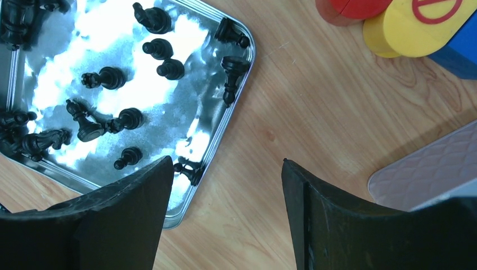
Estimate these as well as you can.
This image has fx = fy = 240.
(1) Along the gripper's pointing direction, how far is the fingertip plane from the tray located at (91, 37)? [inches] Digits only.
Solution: 3.6
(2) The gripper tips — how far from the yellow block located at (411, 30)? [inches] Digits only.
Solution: 5.0
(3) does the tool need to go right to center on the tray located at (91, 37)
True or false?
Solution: False
